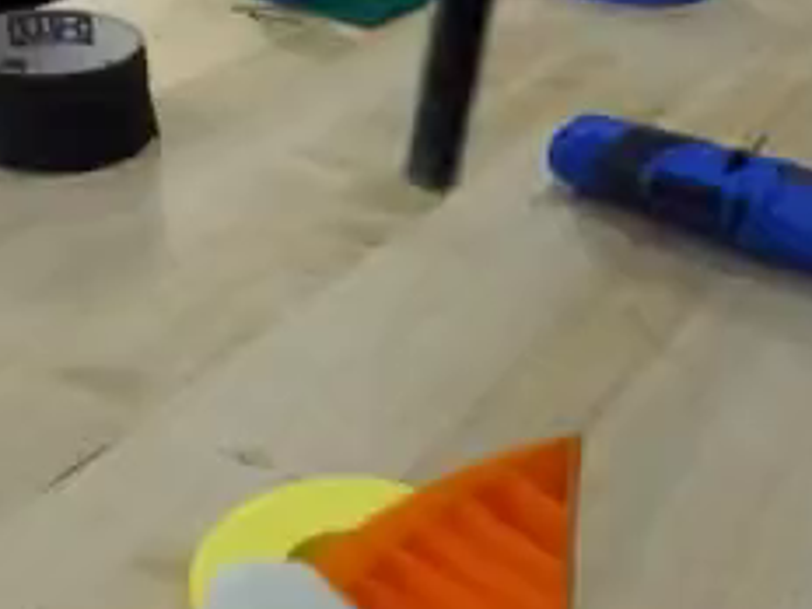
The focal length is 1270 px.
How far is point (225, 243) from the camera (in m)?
0.551
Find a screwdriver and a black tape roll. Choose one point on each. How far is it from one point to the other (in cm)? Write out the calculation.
Screwdriver: at (771, 211), depth ~ 55.9 cm
Black tape roll: at (57, 89), depth ~ 56.3 cm
Offset across the image ~ 32.0 cm
Depth offset = 56.3 - 55.9 = 0.4 cm
Distance = sqrt(offset across the image**2 + depth offset**2) = sqrt(32.0**2 + 0.4**2) = 32.0 cm
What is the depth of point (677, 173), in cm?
57.8
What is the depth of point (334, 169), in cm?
61.7
